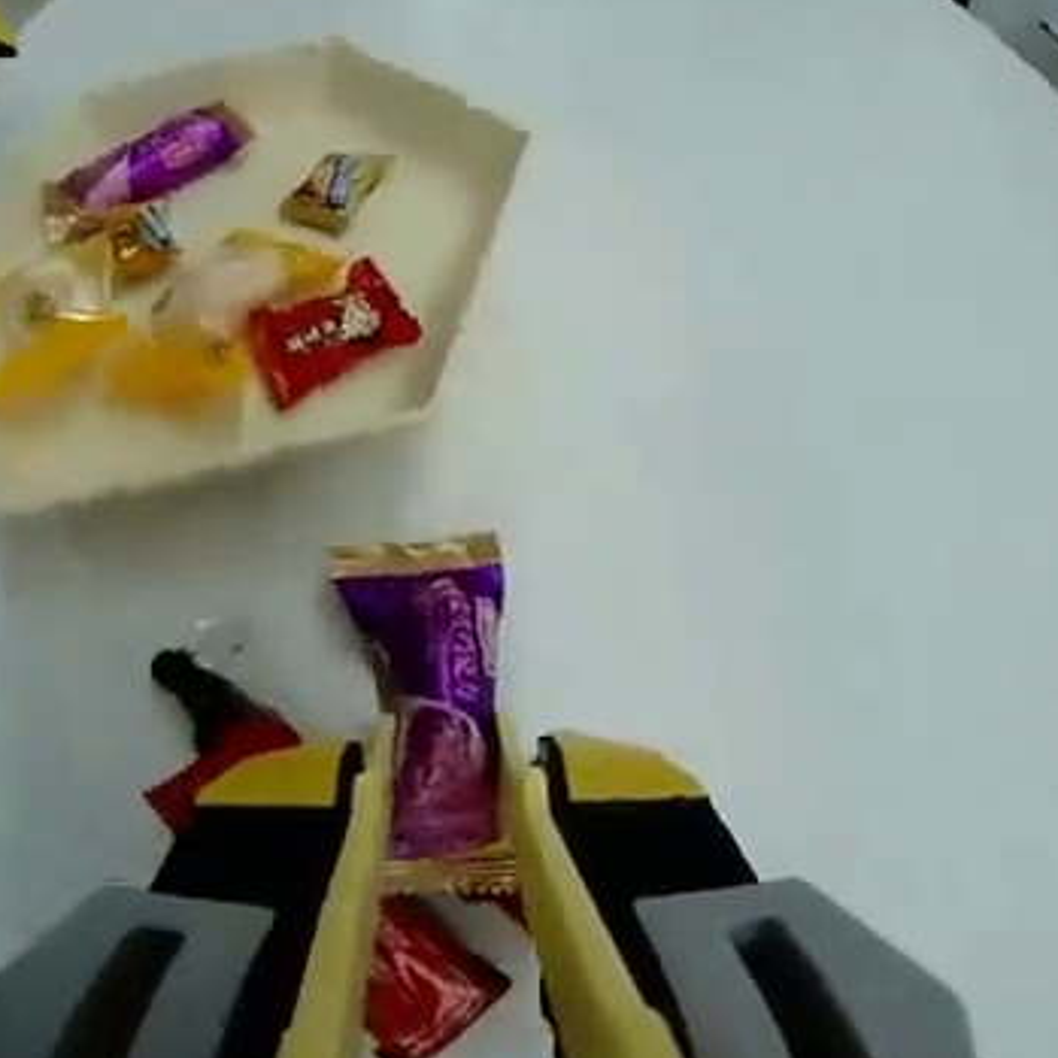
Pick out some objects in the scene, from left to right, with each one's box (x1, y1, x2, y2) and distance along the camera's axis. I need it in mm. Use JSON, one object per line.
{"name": "orange candy", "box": [103, 330, 252, 421], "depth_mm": 161}
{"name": "small gold candy", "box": [106, 206, 179, 288], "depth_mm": 192}
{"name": "red candy", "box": [246, 258, 421, 412], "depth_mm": 168}
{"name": "small gold candy", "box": [279, 152, 391, 233], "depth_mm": 205}

